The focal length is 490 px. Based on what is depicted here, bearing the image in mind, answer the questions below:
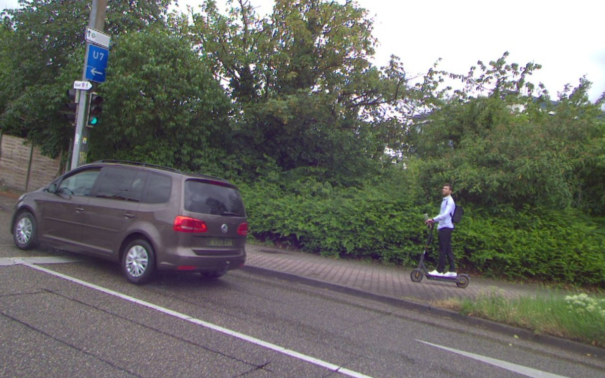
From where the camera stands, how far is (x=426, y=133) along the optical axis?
1838cm

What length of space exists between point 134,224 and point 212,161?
7541 millimetres

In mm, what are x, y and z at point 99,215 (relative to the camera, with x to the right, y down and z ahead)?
(-2966, 378, 7206)

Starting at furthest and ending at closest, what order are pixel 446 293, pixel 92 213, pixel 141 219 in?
pixel 446 293, pixel 92 213, pixel 141 219

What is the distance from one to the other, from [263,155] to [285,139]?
3.18 feet

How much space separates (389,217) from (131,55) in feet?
24.9

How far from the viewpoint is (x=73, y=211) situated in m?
7.53

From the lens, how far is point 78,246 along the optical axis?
7352mm

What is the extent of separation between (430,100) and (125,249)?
13.5 m

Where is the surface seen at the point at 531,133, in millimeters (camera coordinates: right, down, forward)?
(6278, -1457, 13252)

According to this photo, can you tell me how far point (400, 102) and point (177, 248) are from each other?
10979 millimetres

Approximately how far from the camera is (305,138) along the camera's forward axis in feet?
54.5

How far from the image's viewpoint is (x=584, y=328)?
21.5 feet

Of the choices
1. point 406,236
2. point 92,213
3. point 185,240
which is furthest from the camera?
point 406,236

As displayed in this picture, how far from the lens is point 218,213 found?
7835 mm

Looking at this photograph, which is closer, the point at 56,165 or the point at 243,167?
the point at 243,167

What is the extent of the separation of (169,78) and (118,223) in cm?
640

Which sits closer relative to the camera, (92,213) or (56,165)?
(92,213)

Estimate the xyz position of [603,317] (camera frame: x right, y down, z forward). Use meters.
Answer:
(4.11, 1.70, 6.57)

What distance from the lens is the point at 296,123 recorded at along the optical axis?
14.5 metres

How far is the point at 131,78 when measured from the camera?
12.1 metres

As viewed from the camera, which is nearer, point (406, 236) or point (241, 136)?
point (406, 236)

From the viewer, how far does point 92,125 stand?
13.0 m
